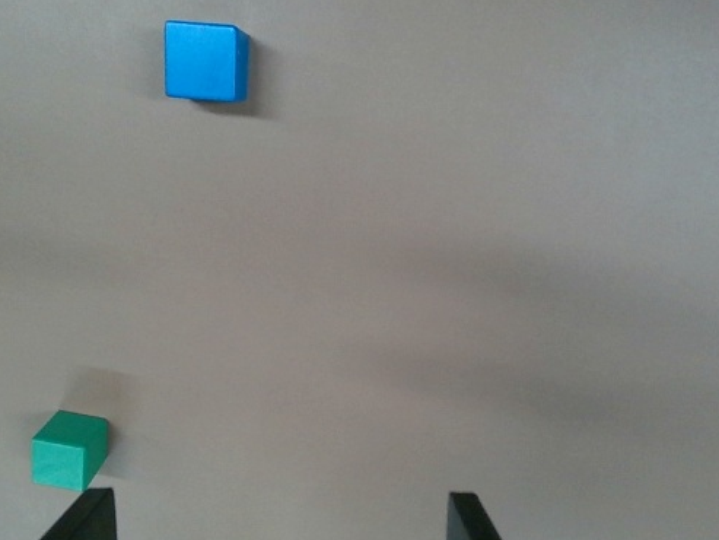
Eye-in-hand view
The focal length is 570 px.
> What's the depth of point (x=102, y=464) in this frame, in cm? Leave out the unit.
54
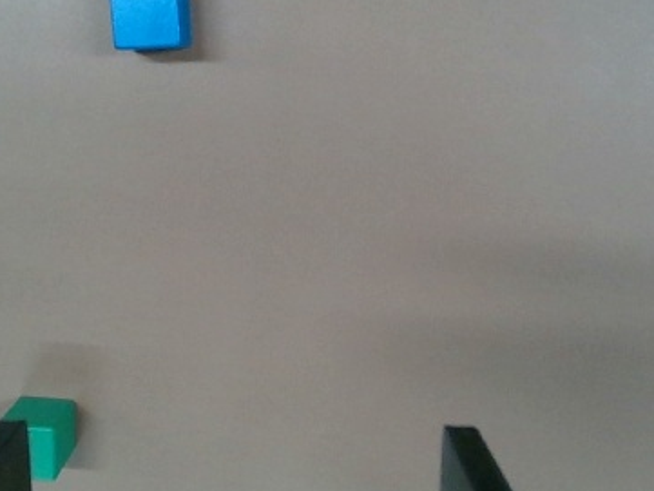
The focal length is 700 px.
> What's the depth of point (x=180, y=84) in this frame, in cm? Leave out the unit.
55
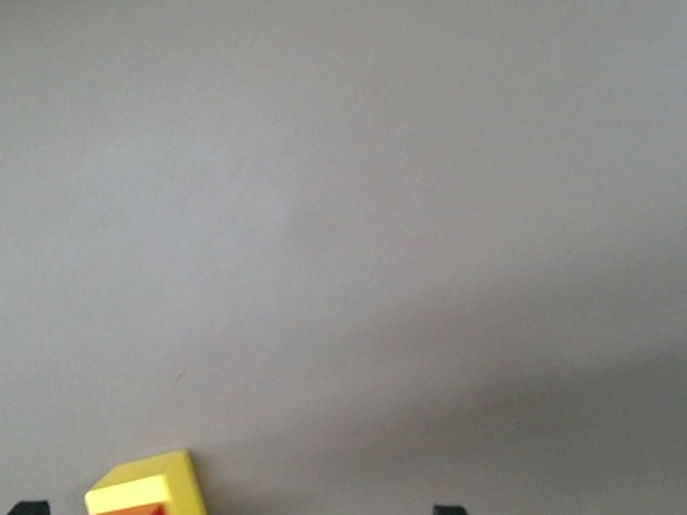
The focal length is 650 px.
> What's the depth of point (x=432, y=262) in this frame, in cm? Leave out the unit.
39
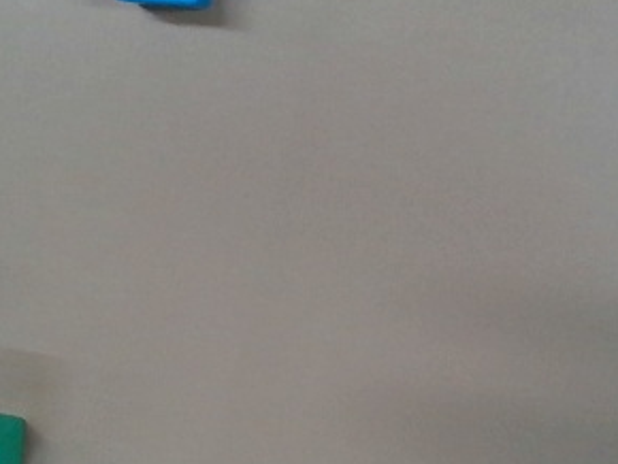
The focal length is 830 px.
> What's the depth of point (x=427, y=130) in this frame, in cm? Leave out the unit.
54
